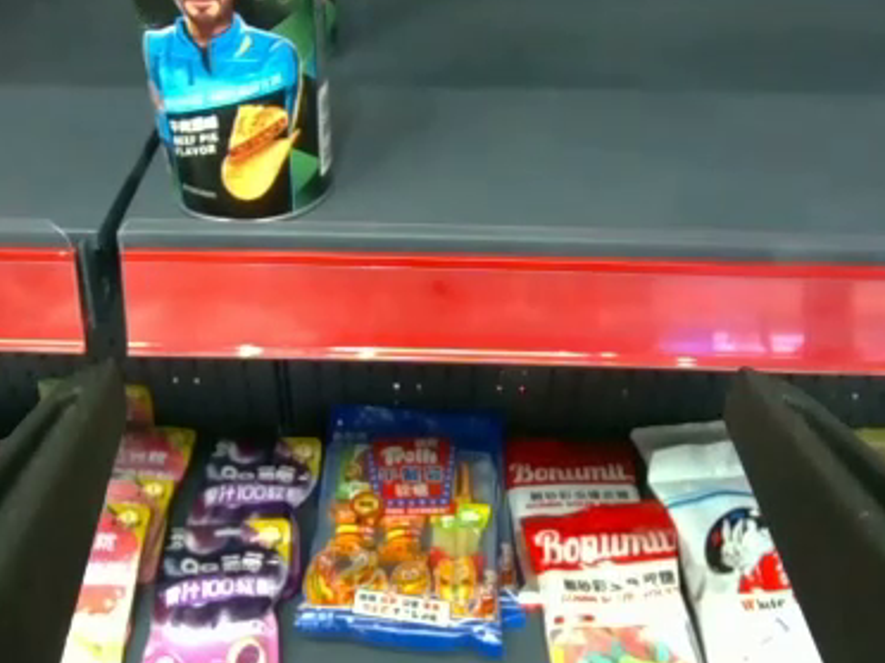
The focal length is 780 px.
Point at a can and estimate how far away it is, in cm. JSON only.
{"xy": [234, 41], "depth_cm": 25.1}
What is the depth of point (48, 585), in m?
0.10
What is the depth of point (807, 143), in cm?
34.0
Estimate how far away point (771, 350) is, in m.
0.29
